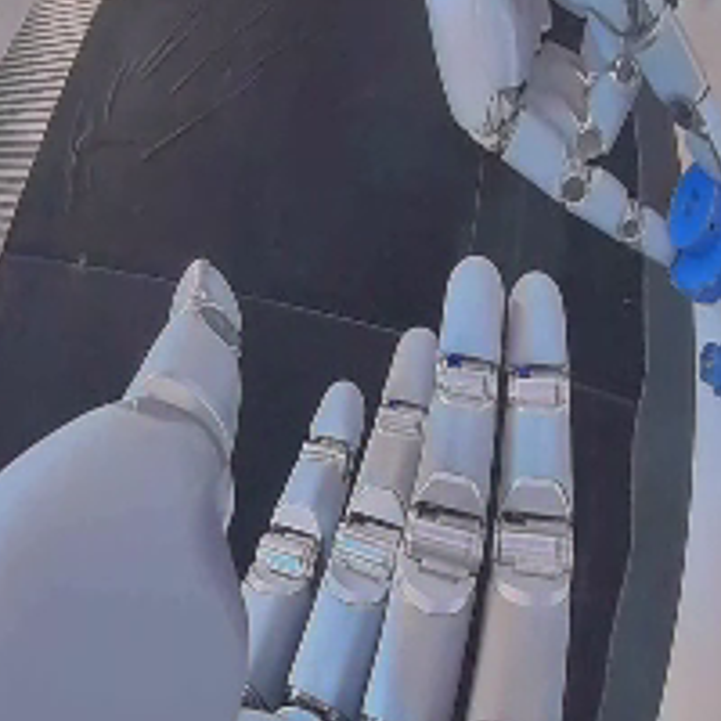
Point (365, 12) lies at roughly 100.6 centimetres from the camera.
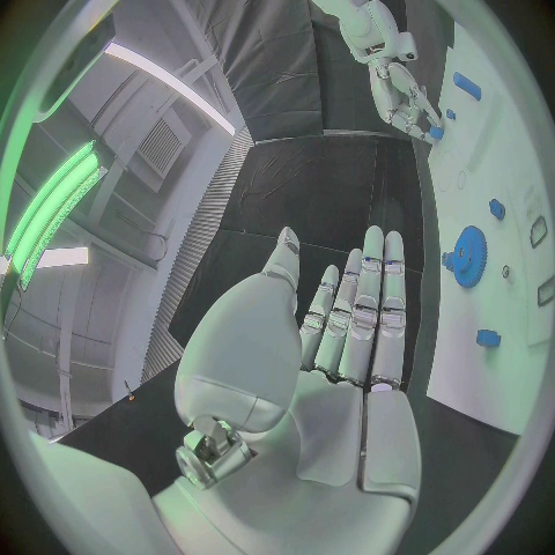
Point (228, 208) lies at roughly 110.7 centimetres from the camera.
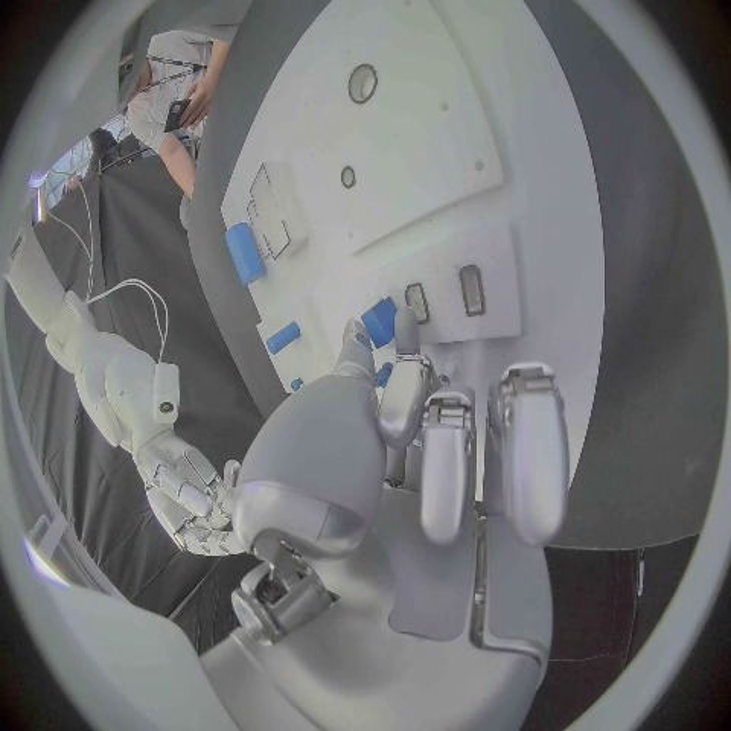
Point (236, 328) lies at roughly 42.8 centimetres from the camera.
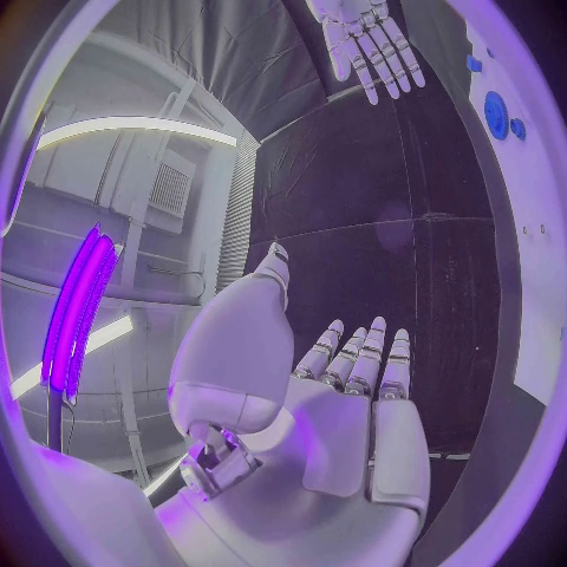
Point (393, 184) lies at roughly 54.0 centimetres from the camera.
